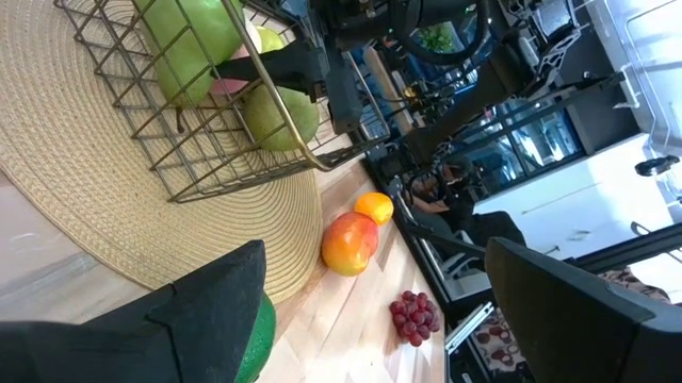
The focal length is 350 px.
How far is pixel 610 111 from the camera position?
142.60 inches

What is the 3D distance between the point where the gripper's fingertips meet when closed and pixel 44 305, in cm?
16.4

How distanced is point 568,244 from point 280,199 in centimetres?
435.5

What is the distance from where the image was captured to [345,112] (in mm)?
225

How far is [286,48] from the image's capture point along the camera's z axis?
0.236m

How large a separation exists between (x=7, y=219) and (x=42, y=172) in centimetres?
3.2

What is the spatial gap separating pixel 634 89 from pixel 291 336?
4.501m

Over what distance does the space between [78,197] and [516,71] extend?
50.8 cm

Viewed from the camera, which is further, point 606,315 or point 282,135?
point 282,135

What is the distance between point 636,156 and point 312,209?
14.620ft

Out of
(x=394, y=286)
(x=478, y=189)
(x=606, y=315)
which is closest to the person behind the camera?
(x=606, y=315)

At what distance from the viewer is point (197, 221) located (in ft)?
0.869

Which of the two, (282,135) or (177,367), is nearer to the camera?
(177,367)

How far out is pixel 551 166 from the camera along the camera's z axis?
3.782 m

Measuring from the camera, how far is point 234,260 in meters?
0.090

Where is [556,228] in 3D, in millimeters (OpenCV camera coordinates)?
(2397, 376, 3867)

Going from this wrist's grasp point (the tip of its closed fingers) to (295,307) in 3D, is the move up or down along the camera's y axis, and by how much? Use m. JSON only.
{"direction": "down", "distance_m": 0.090}

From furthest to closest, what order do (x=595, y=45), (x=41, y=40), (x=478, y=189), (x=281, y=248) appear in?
1. (x=595, y=45)
2. (x=478, y=189)
3. (x=281, y=248)
4. (x=41, y=40)

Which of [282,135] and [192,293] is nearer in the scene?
[192,293]

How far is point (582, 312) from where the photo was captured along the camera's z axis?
6.7 cm

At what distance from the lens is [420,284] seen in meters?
0.739

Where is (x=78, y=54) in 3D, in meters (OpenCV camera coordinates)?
(-0.182, -0.096, 0.233)

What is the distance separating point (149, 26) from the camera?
0.228m

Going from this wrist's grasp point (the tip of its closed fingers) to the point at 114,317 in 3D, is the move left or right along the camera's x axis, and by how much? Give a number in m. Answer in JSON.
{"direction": "left", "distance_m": 0.051}

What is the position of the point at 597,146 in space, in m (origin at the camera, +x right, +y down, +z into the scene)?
(2.735, -0.527, 3.695)

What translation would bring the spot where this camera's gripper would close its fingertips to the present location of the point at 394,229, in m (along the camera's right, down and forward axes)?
(0.098, 0.055, 0.632)
